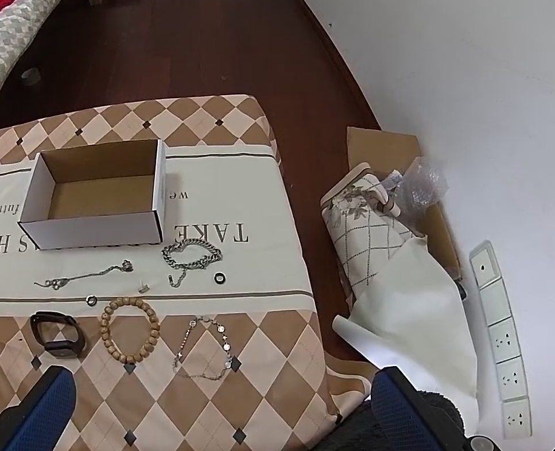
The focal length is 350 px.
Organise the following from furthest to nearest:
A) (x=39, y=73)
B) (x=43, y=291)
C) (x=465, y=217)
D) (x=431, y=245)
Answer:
(x=39, y=73) → (x=431, y=245) → (x=465, y=217) → (x=43, y=291)

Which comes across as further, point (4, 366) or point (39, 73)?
point (39, 73)

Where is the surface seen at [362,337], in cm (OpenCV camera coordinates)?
(18.5, 23.0, 71.0)

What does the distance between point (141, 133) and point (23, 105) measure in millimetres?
1098

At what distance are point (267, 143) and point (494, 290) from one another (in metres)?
0.591

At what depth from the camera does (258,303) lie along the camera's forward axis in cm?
41.7

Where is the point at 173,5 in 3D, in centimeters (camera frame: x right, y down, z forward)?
(-53.9, -130.6, 171.5)

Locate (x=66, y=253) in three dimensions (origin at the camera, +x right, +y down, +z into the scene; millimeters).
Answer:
(-275, 31, 404)

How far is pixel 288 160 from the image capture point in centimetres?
116.3

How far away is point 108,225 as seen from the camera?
38.1 centimetres

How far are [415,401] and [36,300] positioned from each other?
1.450 ft

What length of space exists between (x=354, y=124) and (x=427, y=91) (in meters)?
0.444

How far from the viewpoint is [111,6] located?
1.685 m

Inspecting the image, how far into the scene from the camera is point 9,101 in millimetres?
1155

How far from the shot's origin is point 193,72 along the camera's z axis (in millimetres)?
1354

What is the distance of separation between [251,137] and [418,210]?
557 millimetres

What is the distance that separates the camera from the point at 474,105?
727mm

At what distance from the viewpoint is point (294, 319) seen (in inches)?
16.23

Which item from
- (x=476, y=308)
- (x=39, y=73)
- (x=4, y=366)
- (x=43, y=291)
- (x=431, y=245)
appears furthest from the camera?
(x=39, y=73)

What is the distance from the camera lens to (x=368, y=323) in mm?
718

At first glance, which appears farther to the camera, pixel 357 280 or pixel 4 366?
pixel 357 280

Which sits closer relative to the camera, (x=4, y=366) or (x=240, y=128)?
(x=4, y=366)

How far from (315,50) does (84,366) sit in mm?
1682
